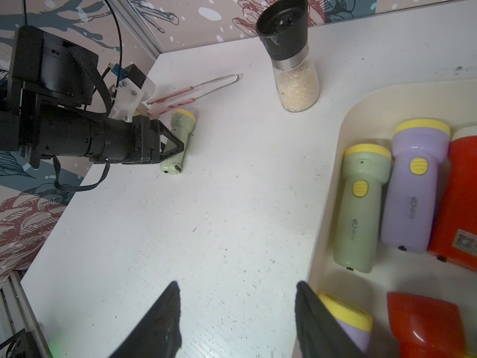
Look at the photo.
Checking: how far is the small spice jar at (281, 26) from my camera right now in inches? Round it.
9 inches
In the tool frame, what's the up-or-down component of the offset to the small spice jar at (281, 26) from the tool axis in inches? Round it.
5 inches up
Camera view: the small spice jar at (281, 26) left or right of the gripper?
right
